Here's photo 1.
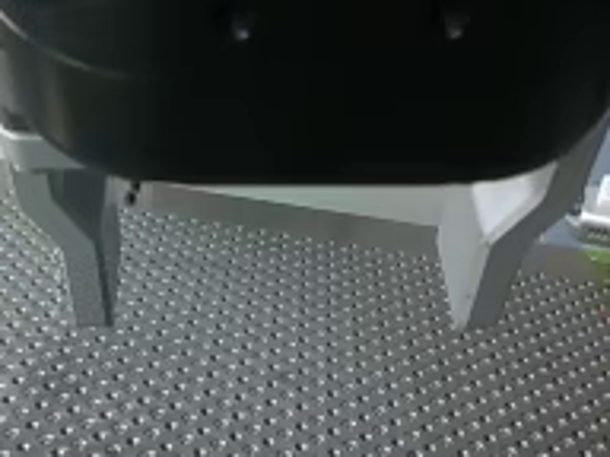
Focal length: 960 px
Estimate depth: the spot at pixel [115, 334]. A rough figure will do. about 65 centimeters
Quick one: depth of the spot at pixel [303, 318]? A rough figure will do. about 71 centimeters
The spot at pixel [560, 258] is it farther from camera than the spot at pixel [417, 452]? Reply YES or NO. YES
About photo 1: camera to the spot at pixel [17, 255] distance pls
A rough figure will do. about 72 centimeters
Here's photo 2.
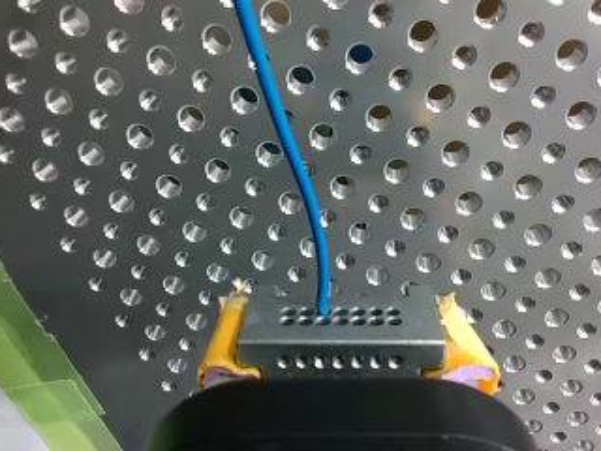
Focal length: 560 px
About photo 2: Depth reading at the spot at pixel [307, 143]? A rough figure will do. about 19 centimeters
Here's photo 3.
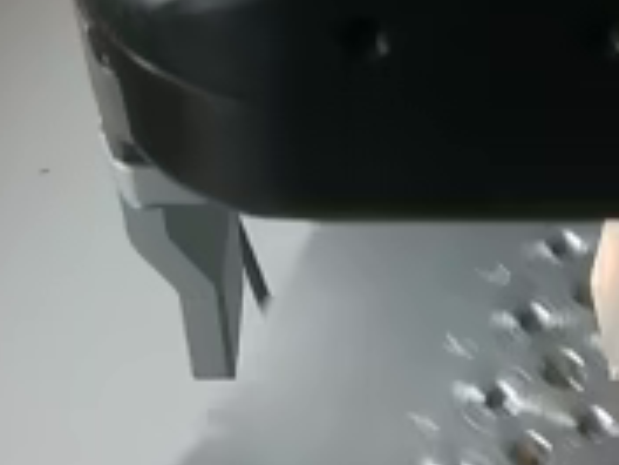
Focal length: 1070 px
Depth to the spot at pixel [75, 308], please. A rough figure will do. about 126 centimeters
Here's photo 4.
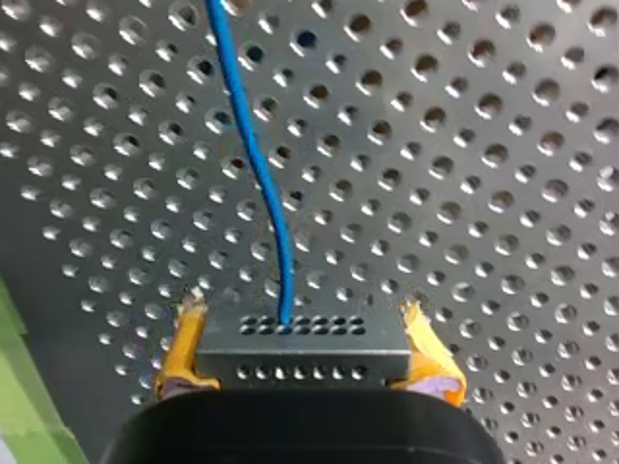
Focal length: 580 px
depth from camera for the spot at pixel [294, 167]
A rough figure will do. about 24 centimeters
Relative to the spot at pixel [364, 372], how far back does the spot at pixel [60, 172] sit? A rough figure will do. about 13 centimeters
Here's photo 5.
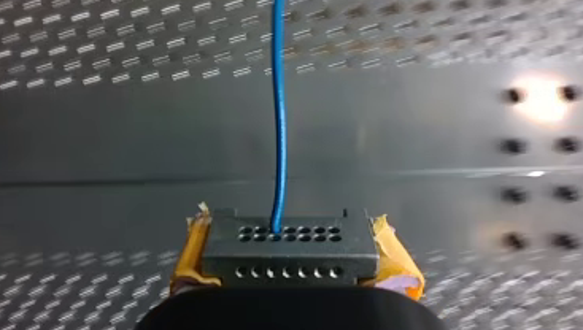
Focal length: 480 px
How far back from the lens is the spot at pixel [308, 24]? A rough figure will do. about 29 centimeters
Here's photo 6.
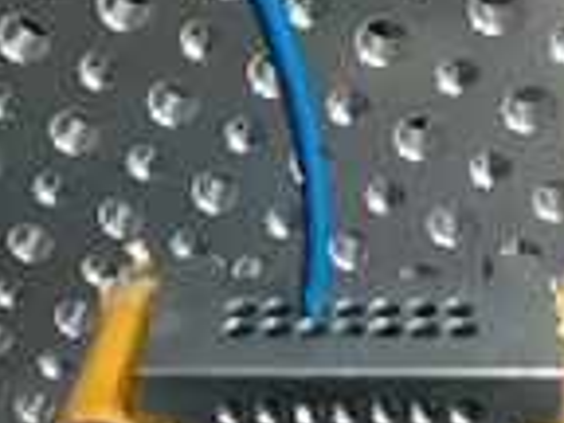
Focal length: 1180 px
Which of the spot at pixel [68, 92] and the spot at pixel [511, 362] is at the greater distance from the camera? the spot at pixel [68, 92]
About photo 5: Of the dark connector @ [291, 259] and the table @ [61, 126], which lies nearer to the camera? the dark connector
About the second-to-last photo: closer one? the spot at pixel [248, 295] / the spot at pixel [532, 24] the spot at pixel [248, 295]
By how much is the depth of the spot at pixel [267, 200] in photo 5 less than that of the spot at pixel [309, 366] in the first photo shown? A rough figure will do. 35 centimeters
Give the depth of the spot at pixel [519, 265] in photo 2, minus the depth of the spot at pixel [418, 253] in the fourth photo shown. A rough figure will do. -4 centimeters
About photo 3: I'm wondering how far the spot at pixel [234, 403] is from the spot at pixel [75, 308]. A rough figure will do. about 105 centimeters
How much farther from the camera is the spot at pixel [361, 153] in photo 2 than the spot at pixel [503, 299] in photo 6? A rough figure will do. 8 centimeters
